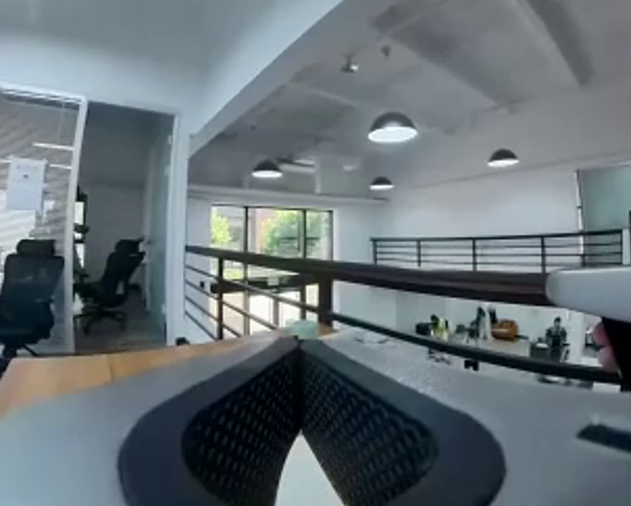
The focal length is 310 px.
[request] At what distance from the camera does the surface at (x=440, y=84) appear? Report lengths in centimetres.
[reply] 438.7cm
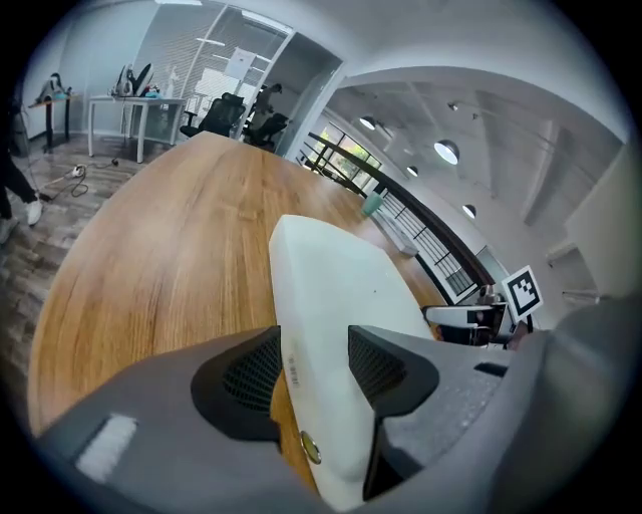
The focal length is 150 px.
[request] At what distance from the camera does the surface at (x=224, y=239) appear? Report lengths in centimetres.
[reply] 19.6cm
